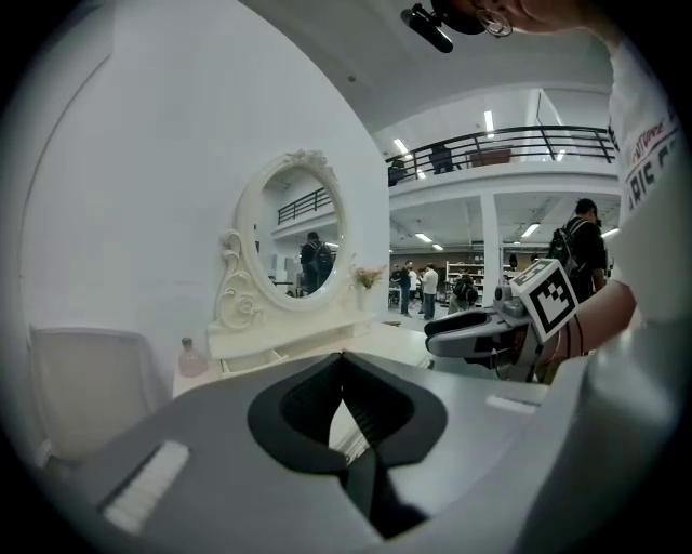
I'd like to know which is nearer the camera: the spot at pixel (356,218) or the spot at pixel (371,418).
spot at pixel (371,418)
Distance to the spot at pixel (486,299) exceeds distance to the spot at pixel (403,381) by how much (metres)?
2.0
How far back from the spot at pixel (394,139) is the spot at pixel (468,262) along the optical axis (metres)?
1.4
In three-dimensional space, how far apart are the spot at pixel (371,418) and the spot at pixel (394,139) (metres)?
5.4
What's the range from the camera to the spot at pixel (401,172) (metres)?
3.2
